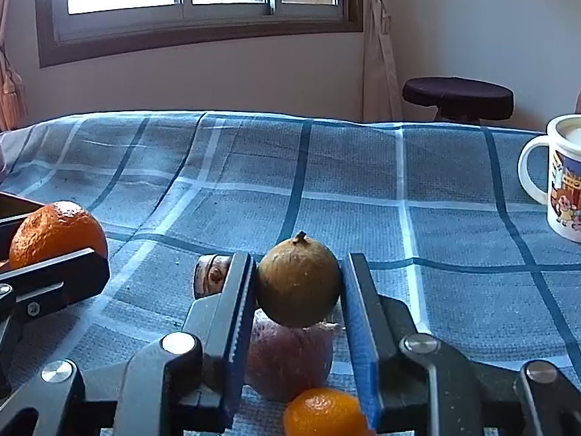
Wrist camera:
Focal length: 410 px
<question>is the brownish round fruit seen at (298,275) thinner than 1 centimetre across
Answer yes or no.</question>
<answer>no</answer>
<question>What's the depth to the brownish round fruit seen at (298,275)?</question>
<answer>10.9 centimetres</answer>
